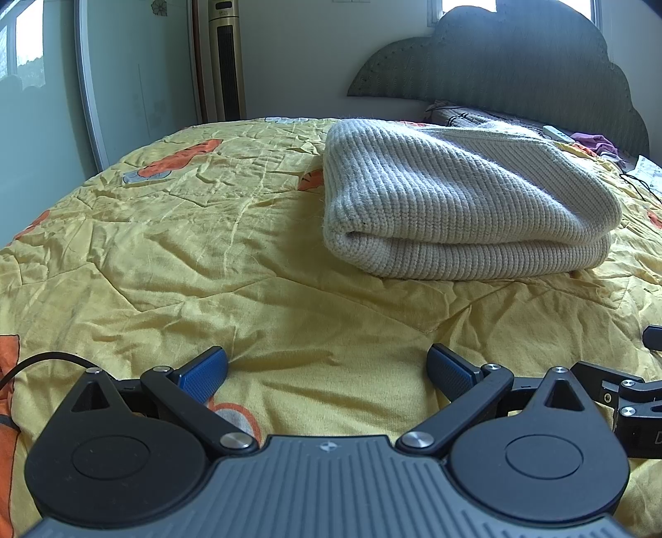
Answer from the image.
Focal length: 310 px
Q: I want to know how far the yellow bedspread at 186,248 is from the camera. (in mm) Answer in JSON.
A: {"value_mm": 223}
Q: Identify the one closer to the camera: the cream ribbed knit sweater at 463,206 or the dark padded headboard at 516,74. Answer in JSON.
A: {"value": "cream ribbed knit sweater"}
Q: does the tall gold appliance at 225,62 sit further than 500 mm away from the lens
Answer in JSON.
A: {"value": true}
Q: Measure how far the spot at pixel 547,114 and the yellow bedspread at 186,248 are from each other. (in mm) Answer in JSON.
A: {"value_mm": 1814}
